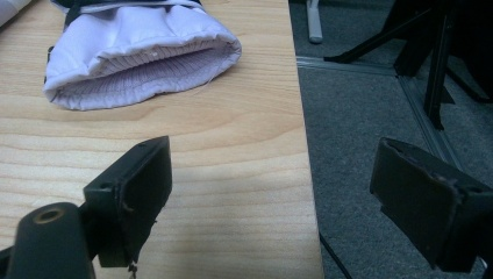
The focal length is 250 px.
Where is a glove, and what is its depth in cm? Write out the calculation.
Location: (134, 51)
Opposite edges: (50, 55), (240, 55)
Span in pixels = 240 − 50 = 190 px
Physical span ≈ 11.2 cm
Distance = focal length × physical span / span in pixels = 250 × 11.2 / 190 = 14.7 cm
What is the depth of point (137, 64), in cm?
14.5
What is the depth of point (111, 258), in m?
0.066
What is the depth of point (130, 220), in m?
0.066
